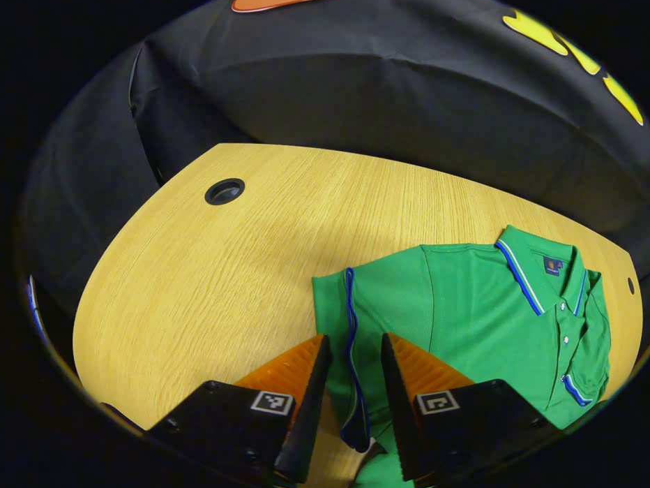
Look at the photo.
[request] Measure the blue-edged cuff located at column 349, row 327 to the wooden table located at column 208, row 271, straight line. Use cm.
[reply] ~13.3 cm.
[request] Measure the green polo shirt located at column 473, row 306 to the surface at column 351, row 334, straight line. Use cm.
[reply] ~10.9 cm.
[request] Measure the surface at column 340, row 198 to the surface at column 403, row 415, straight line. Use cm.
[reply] ~22.8 cm.
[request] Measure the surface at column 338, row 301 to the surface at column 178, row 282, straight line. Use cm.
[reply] ~14.9 cm.
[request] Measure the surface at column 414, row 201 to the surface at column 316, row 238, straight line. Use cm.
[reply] ~12.7 cm.
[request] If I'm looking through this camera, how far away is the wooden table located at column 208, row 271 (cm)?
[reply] ~18.2 cm.
